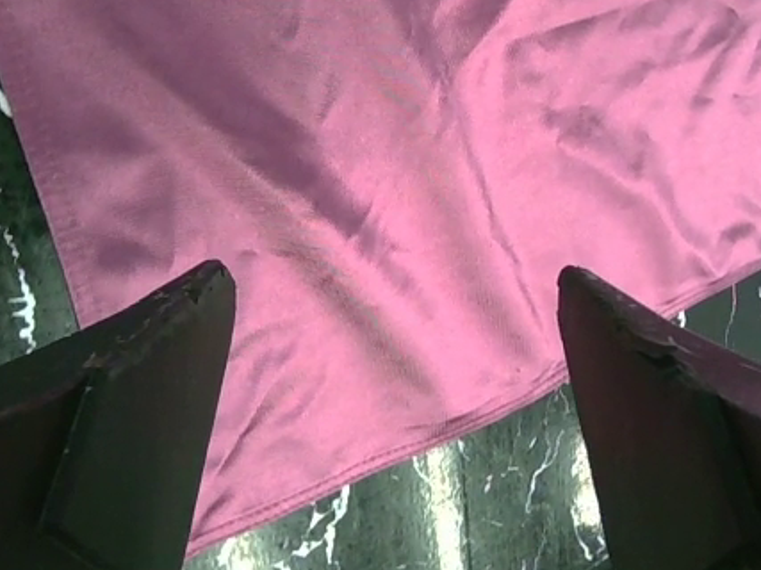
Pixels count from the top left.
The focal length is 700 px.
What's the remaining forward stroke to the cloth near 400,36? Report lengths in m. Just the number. 0.107
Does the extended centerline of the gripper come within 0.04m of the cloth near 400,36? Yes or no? yes
